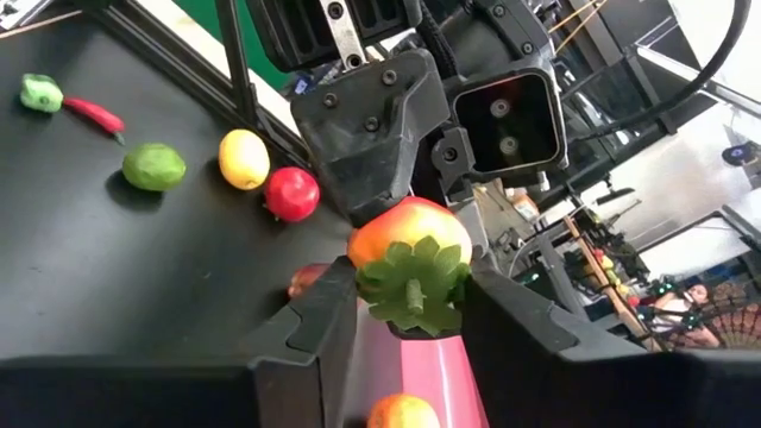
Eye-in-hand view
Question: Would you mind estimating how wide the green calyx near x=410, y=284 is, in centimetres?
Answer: 2.6

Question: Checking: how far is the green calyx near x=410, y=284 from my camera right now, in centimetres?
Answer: 9.3

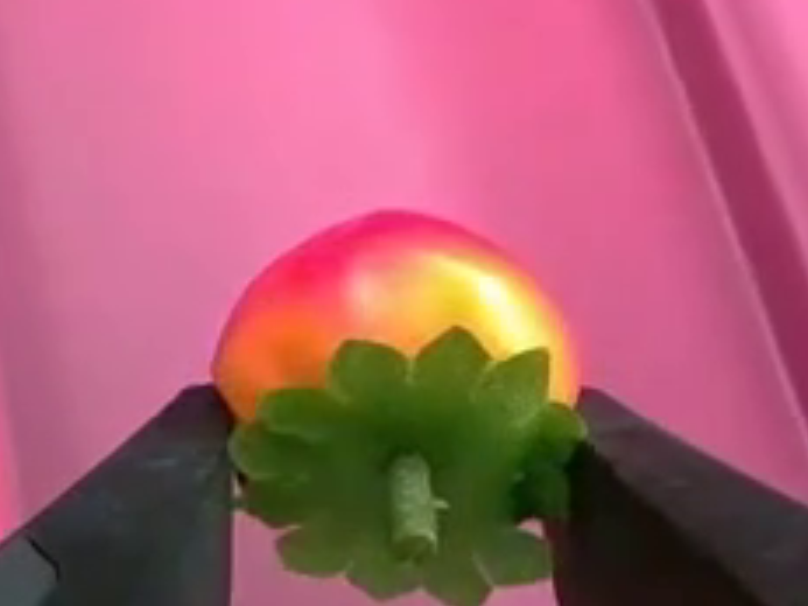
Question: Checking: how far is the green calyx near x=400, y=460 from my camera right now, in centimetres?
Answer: 9.5

